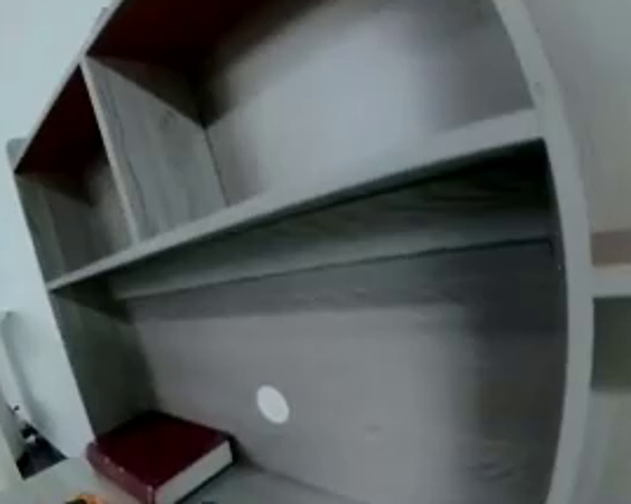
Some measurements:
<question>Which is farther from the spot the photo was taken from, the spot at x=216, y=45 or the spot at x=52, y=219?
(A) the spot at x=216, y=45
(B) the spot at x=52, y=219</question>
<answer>(B) the spot at x=52, y=219</answer>
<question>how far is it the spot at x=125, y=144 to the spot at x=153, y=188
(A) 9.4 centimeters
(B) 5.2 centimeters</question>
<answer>(B) 5.2 centimeters</answer>
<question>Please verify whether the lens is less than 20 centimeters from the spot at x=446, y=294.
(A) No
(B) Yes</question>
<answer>(A) No</answer>
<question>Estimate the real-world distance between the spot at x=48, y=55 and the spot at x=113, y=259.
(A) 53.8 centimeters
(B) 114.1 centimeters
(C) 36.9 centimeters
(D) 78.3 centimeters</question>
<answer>(A) 53.8 centimeters</answer>
